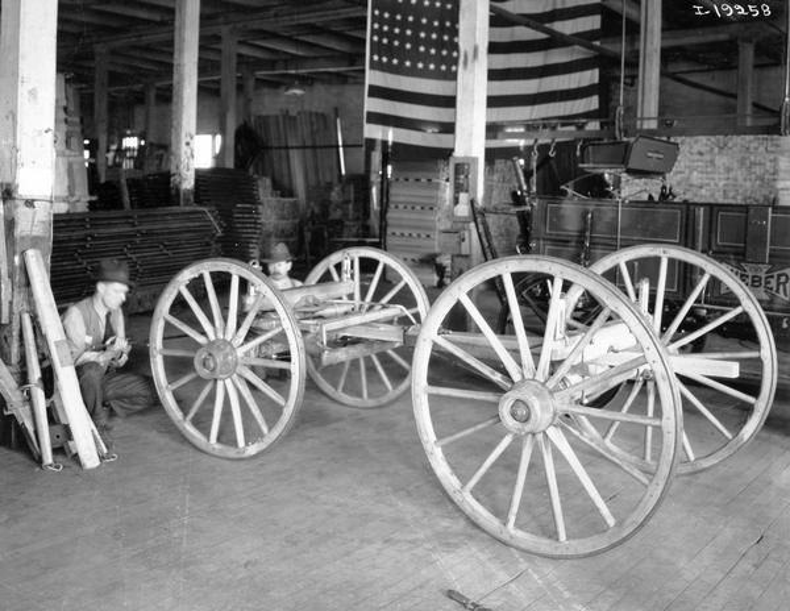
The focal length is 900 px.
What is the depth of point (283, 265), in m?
6.648
